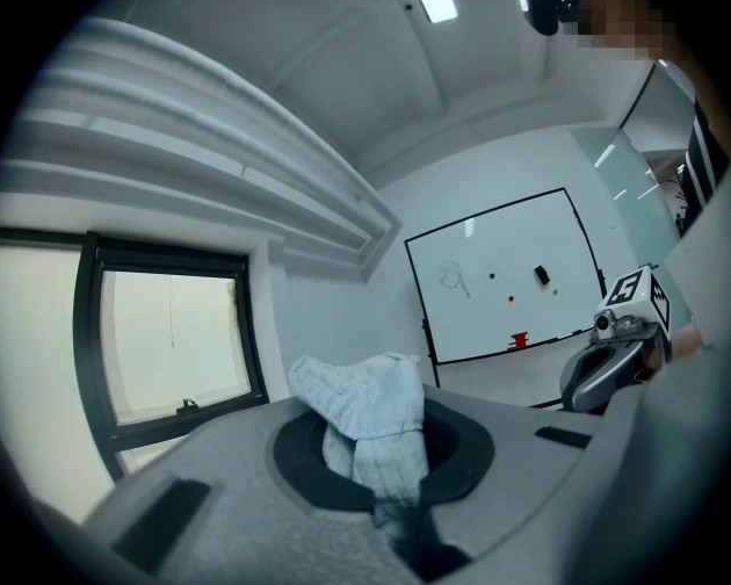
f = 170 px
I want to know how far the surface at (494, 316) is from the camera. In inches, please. 35.4 in
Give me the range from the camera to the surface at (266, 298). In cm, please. 86.4 cm
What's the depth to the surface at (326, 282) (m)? 1.278 m
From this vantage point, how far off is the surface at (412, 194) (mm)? 1511 mm
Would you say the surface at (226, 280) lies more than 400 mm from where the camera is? Yes
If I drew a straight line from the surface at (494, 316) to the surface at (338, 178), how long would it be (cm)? 120.9 cm
